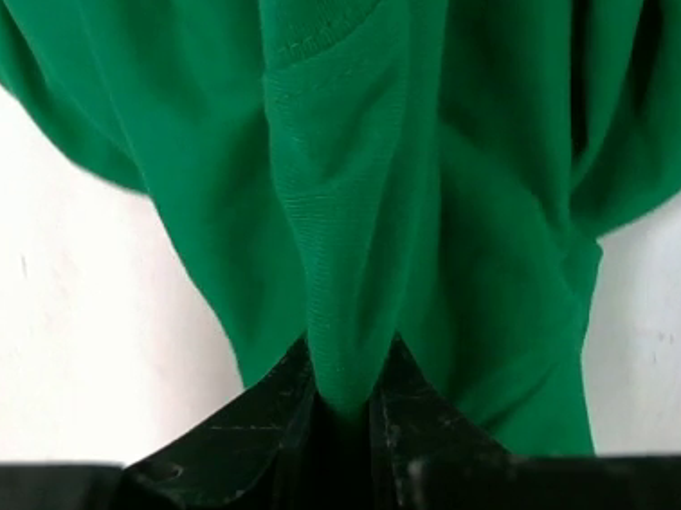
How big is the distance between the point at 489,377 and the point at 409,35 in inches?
4.00

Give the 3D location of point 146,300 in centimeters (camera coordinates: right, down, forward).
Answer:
(-8.5, 2.0, 31.6)

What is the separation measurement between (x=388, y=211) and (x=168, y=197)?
0.390ft

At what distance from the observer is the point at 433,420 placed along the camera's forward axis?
0.296 feet

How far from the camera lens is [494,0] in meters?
0.18

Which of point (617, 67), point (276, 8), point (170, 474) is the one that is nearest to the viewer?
point (170, 474)

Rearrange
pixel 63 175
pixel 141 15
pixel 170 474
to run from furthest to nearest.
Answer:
pixel 63 175 > pixel 141 15 > pixel 170 474

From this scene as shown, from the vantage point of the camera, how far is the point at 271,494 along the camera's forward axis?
0.213ft

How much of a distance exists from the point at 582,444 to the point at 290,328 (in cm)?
9.8

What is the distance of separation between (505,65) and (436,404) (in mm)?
118

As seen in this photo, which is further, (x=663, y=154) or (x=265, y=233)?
(x=265, y=233)

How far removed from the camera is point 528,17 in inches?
7.12

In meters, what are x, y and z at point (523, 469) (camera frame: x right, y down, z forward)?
(0.009, 0.010, 0.033)

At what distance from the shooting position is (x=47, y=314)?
351 millimetres

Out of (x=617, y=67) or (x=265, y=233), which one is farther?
(x=265, y=233)

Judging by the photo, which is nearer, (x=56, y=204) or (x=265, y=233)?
(x=265, y=233)

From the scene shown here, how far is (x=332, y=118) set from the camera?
0.354ft

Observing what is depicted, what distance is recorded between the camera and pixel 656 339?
0.22m

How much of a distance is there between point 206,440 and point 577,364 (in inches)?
6.02

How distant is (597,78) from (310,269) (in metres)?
0.12

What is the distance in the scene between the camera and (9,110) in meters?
0.32

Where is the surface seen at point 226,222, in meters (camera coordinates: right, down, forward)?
(-0.035, -0.010, 0.218)

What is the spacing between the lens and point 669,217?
0.20 m
